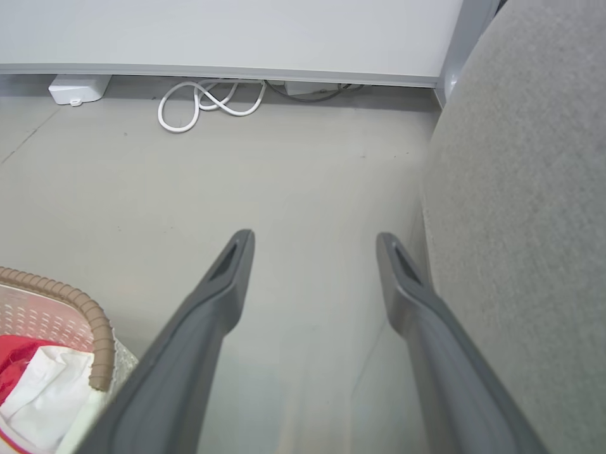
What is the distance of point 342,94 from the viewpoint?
0.635 metres

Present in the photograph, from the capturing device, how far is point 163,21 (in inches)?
19.42

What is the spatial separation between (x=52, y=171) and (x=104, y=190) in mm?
113

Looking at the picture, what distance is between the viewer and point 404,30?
468mm

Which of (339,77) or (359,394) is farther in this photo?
(339,77)

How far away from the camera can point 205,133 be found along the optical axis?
1.843 ft

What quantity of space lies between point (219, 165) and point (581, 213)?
479 millimetres

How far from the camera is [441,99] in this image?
508 mm

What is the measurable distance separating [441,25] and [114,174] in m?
0.563

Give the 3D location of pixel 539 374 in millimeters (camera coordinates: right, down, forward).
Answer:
(94, 59, 116)

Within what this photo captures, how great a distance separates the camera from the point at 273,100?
2.039 ft

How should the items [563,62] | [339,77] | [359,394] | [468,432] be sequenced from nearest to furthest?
[468,432]
[563,62]
[359,394]
[339,77]

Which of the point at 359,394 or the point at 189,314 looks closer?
the point at 189,314

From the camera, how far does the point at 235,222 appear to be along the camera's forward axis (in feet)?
1.443

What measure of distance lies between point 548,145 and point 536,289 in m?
0.064

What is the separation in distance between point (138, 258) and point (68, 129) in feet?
1.159

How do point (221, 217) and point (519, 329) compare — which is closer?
point (519, 329)

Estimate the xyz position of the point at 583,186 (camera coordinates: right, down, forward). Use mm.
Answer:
(106, -15, 109)

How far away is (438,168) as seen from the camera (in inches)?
10.27

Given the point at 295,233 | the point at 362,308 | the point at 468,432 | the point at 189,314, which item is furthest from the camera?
the point at 295,233

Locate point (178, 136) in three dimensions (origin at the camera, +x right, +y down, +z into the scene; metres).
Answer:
(-0.223, -0.162, 0.558)

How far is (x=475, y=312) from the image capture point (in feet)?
0.567

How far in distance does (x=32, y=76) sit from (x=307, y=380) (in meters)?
0.887
